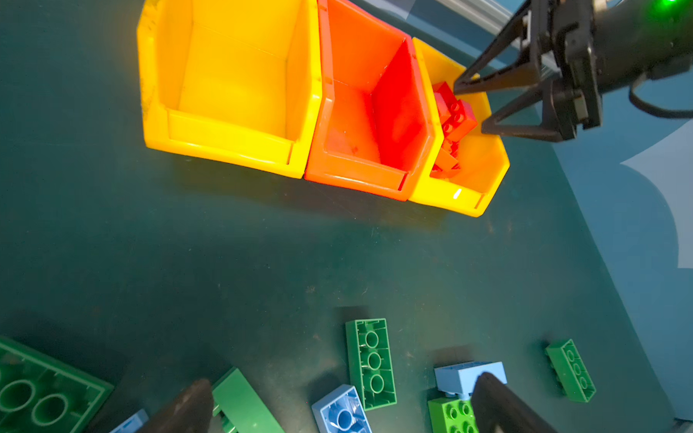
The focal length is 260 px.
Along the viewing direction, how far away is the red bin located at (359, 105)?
35.1cm.
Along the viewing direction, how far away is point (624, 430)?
35.4cm.
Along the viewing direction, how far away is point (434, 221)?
33.6cm.
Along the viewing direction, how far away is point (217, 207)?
21.8cm.
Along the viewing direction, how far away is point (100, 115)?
20.6cm.
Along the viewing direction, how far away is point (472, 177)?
34.7cm.
